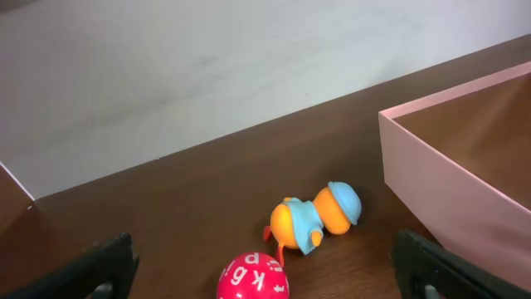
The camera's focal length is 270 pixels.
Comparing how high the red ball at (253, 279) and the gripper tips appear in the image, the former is lower.
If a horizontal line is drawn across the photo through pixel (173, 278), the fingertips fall above it.
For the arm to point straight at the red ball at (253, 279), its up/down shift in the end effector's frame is 11.3 cm down.
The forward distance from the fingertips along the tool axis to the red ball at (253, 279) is 7.5 cm.
